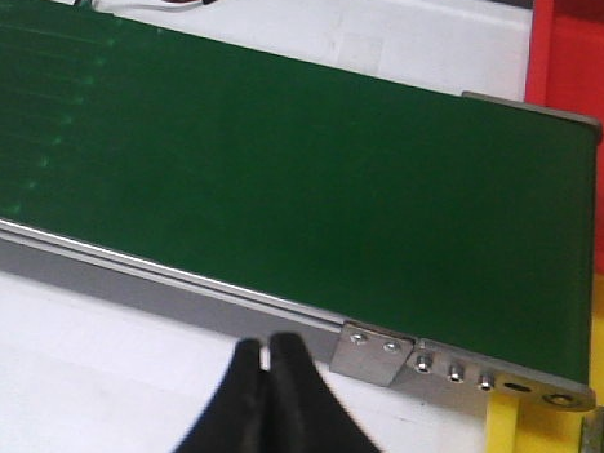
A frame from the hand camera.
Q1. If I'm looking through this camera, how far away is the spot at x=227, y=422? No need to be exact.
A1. 8 centimetres

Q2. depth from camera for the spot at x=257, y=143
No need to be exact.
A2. 34 centimetres

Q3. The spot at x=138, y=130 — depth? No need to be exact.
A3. 34 centimetres

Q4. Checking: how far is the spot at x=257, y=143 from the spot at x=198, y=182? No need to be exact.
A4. 4 centimetres

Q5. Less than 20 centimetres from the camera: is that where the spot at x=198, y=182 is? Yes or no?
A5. no

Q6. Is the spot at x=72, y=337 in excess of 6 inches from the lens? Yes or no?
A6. yes

